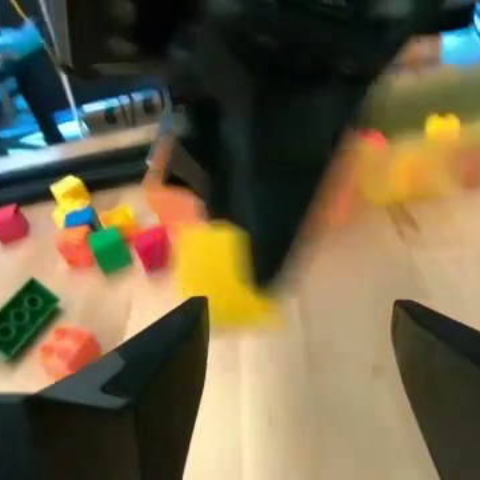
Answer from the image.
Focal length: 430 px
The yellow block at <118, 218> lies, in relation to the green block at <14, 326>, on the right side of it in the image.
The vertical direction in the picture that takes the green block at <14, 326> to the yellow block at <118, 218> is up.
